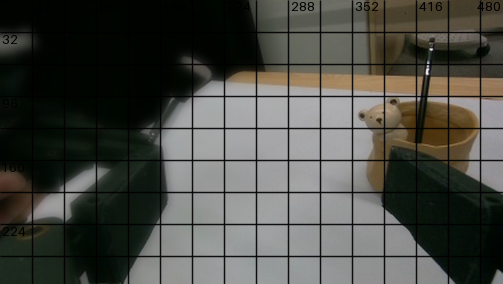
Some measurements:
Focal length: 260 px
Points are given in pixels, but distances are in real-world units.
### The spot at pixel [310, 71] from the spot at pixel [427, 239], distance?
Around 169.9 cm.

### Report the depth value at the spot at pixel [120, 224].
6.7 cm from the camera.

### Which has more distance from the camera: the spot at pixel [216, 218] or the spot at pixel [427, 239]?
It's the spot at pixel [216, 218].

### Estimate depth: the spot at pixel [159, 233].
I'd estimate 31.2 cm.

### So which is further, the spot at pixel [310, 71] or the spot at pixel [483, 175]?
That's the spot at pixel [310, 71].

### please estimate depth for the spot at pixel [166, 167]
I'd say 42.2 cm.

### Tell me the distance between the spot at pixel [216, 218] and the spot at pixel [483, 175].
Best guess: 28.0 cm.

